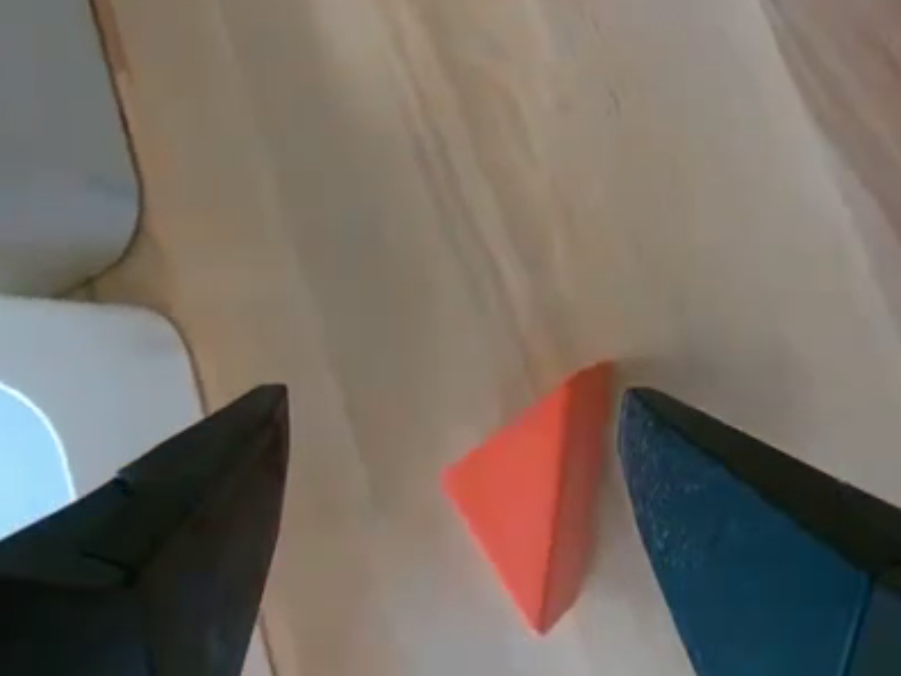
For pointing at the orange wedge block at pixel 540,495, the required shift in the wrist image is down.
The orange wedge block at pixel 540,495 appears at a camera distance of 15 centimetres.
In this image, the orange wedge block at pixel 540,495 sits on the gripper's right.
